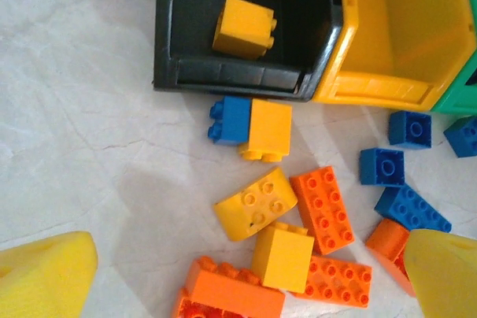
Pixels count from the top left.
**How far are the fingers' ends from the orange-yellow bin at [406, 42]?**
Roughly 28.1 centimetres

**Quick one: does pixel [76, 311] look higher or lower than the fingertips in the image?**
Lower

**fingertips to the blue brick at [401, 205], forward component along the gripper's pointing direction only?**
Roughly 14.0 centimetres

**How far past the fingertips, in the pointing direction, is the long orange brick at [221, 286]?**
Roughly 6.6 centimetres

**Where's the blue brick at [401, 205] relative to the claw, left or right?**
Right

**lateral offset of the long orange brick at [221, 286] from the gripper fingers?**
1.7 centimetres to the left

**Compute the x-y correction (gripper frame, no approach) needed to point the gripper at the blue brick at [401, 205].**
13.2 centimetres to the right; 10.2 centimetres down

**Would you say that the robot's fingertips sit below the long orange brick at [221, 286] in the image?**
No

